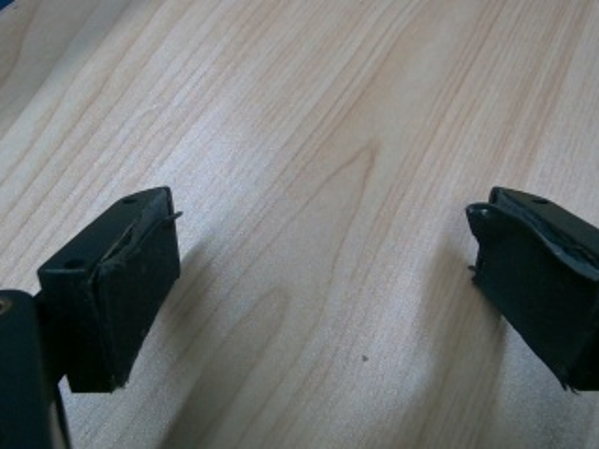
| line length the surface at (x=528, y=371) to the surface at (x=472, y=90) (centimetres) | 8.4 |
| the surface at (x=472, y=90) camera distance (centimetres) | 12.9 |
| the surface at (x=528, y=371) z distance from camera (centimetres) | 9.4 |
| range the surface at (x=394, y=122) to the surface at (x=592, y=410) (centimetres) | 8.9 |
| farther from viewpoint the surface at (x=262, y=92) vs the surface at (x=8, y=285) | surface at (x=262, y=92) |
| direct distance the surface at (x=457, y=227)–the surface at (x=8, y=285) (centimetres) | 11.7 |
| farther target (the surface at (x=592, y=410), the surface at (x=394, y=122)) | surface at (x=394, y=122) |
